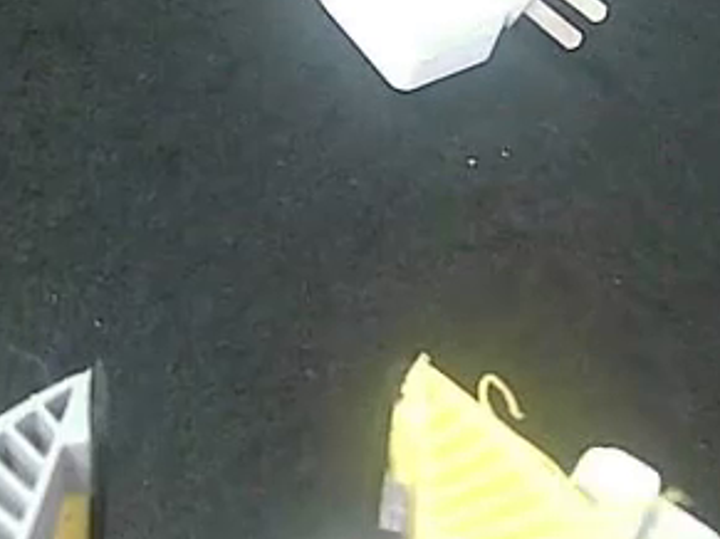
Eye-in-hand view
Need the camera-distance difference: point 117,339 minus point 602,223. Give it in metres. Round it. -0.04 metres
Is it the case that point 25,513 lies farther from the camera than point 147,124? nope
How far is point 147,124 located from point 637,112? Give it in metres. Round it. 0.12 metres
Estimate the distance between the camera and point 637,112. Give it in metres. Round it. 0.28 metres
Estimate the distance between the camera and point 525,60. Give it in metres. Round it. 0.28 metres
